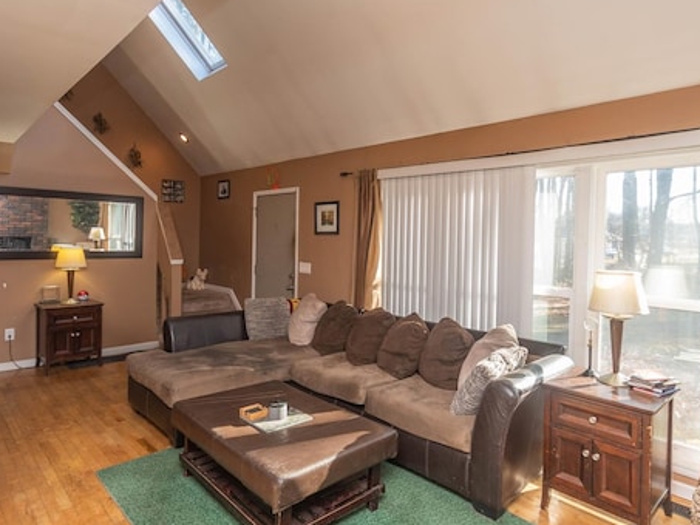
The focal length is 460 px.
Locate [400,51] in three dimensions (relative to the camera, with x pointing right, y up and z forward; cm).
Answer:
(38, 157, 343)

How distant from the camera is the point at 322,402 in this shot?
283 cm

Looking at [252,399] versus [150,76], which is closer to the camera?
[252,399]

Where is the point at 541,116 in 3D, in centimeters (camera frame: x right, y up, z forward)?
(136, 103, 322)

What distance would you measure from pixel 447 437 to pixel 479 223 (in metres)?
1.75

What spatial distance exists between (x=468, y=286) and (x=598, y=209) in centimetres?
110

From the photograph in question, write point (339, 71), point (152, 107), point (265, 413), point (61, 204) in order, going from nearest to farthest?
point (265, 413), point (339, 71), point (61, 204), point (152, 107)

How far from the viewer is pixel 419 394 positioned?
9.53ft

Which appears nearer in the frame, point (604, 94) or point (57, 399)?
point (604, 94)

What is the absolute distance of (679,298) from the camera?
109 inches

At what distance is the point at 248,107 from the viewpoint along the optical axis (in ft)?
16.7

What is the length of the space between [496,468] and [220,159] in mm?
5545

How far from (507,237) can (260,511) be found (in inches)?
96.2

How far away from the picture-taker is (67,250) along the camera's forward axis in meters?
4.90

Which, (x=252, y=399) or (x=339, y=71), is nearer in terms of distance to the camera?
(x=252, y=399)

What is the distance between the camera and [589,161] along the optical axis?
9.88 ft

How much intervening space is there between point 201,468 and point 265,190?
3976 millimetres

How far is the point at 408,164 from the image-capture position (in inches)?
164

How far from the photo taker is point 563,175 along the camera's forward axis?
3.25 metres

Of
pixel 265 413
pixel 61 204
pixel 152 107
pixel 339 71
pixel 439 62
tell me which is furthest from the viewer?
pixel 152 107

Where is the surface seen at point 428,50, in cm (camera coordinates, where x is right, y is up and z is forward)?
(57, 152, 329)

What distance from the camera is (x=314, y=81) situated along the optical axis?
421cm

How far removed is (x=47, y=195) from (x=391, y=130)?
3.73m
